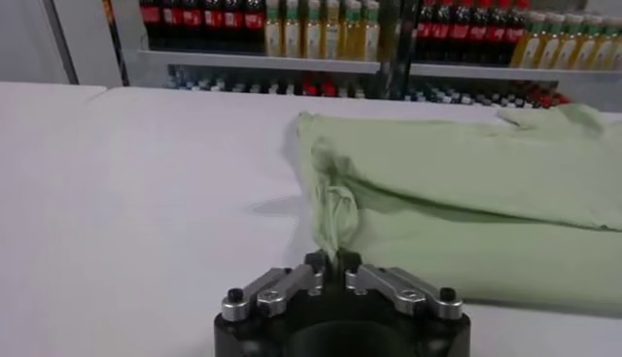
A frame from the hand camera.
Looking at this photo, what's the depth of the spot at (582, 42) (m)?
1.22 meters, roughly.
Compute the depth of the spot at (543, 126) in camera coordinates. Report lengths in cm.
51 centimeters from the camera.
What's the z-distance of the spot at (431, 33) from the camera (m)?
It's roughly 1.18 meters from the lens.
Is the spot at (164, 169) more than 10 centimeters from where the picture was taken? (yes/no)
Yes.
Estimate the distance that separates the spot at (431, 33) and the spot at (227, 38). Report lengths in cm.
approx 75 centimeters
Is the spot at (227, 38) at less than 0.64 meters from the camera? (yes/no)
No.
